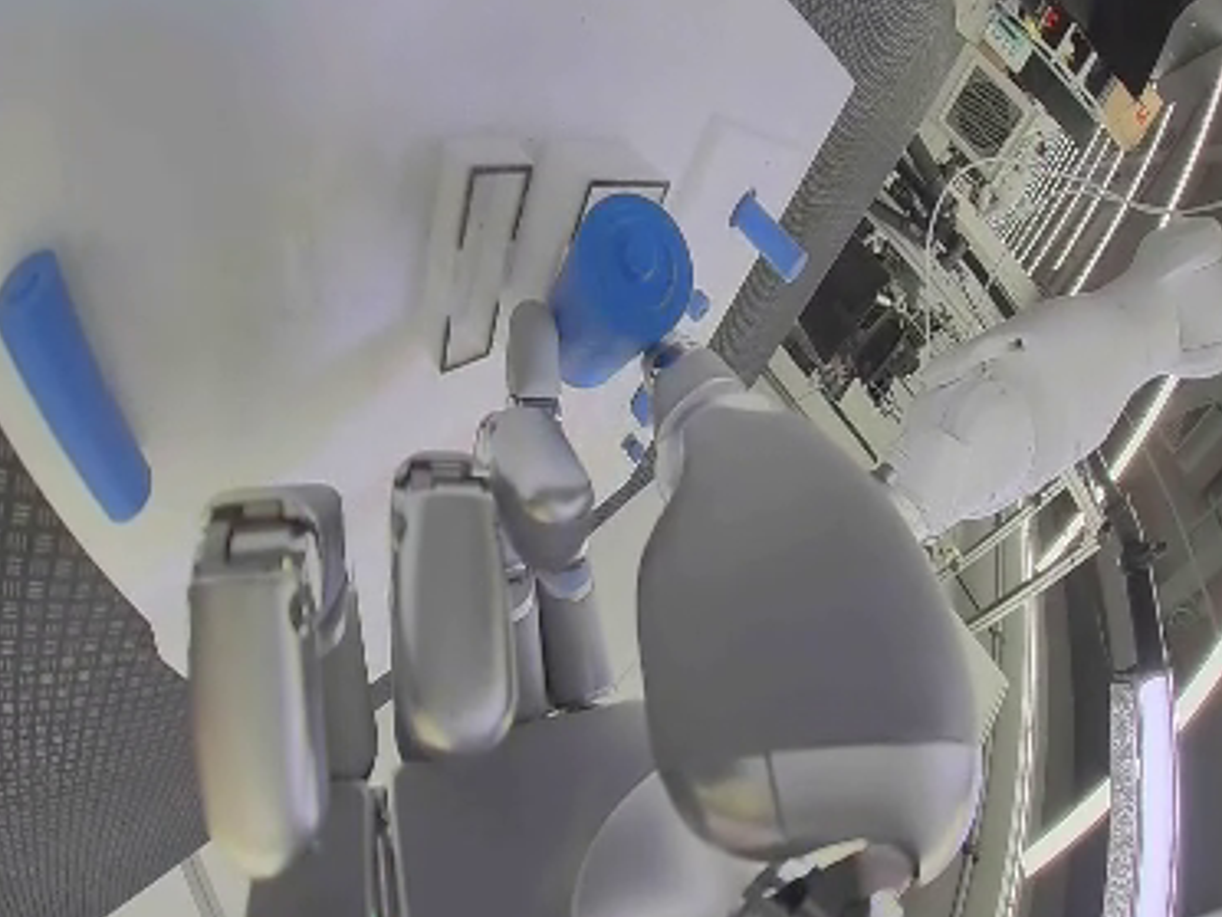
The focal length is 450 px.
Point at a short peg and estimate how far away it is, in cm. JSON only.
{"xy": [767, 241], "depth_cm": 21.4}
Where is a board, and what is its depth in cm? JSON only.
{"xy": [491, 264], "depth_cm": 11.6}
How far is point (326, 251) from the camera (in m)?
0.09
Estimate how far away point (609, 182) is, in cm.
12.0
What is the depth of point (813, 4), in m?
0.16
